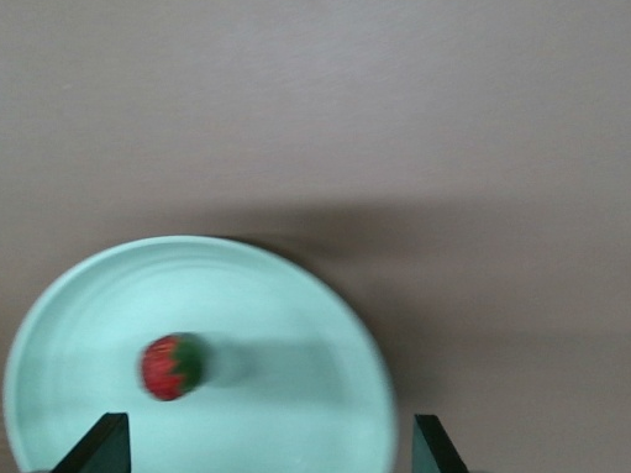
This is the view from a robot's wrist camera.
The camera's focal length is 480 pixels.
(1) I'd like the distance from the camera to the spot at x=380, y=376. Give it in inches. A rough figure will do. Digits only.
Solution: 9
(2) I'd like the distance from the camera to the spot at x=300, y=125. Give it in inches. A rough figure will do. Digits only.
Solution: 9
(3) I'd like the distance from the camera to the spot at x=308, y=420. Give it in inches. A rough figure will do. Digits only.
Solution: 10
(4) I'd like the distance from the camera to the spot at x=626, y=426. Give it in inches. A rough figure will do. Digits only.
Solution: 10
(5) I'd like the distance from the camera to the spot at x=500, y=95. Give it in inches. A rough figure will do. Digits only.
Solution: 9
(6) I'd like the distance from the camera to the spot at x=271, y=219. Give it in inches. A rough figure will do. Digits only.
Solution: 10
